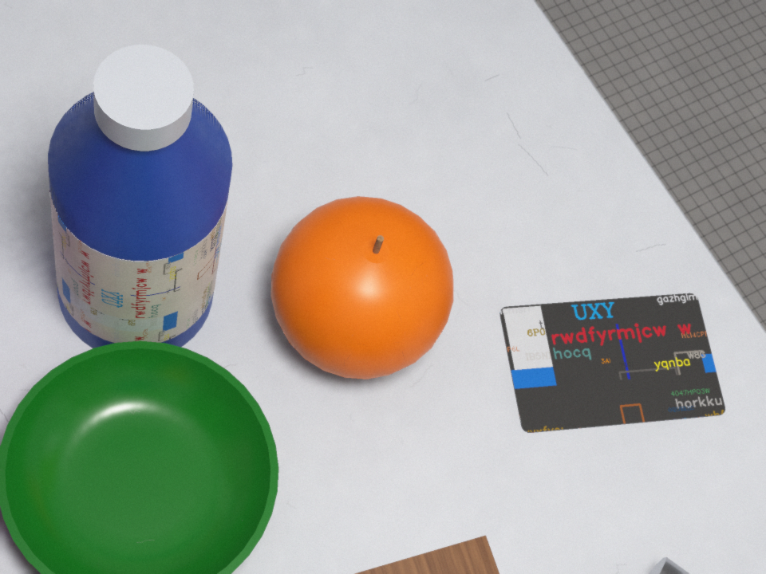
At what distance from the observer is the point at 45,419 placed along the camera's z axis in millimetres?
550

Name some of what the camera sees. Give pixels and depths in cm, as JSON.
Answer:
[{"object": "card", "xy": [610, 362], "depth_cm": 61.0}]

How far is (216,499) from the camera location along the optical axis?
1.823ft

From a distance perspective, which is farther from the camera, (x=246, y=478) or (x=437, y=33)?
(x=437, y=33)

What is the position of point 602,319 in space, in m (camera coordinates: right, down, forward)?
(0.090, 0.013, 0.617)

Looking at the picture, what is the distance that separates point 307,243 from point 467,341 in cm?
9.1

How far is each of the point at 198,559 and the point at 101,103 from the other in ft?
0.584

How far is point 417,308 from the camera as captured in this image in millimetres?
545

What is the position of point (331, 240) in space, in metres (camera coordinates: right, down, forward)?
(-0.019, -0.017, 0.545)

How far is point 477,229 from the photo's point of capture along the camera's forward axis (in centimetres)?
62.6

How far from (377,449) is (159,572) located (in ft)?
0.315

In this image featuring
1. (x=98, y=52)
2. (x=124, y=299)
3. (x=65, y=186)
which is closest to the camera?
(x=65, y=186)

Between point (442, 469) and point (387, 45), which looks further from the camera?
point (387, 45)

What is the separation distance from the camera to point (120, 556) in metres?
0.542

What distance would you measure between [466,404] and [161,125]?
19.6 centimetres

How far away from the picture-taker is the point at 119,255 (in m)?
0.495

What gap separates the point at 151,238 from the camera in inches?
19.10

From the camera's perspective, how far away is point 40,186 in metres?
0.602
